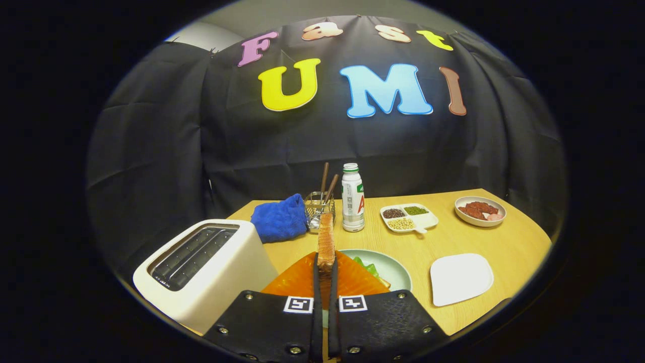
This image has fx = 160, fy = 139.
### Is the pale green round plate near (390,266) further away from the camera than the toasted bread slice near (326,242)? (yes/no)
yes

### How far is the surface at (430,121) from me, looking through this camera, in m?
0.530 m

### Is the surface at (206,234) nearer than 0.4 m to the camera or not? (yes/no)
yes

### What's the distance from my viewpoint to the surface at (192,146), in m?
0.673 m

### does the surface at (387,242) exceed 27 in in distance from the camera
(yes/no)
no

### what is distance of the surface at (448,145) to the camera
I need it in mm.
552 mm

